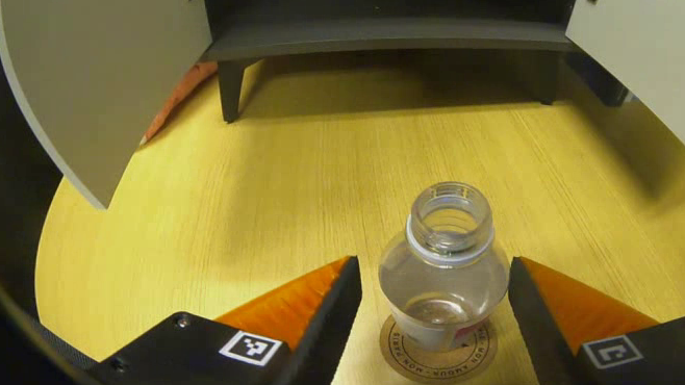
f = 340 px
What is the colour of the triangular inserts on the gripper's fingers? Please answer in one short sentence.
The triangular inserts are orange.
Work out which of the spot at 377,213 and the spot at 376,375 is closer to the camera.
the spot at 376,375
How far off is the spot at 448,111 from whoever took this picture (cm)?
39.1 cm
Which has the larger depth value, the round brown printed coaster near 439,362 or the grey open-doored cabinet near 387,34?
the grey open-doored cabinet
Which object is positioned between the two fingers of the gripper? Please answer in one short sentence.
A clear, open-topped bottle is positioned between the gripper's fingers.
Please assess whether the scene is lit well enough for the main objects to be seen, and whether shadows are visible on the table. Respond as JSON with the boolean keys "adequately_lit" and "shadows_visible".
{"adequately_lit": true, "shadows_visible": true}
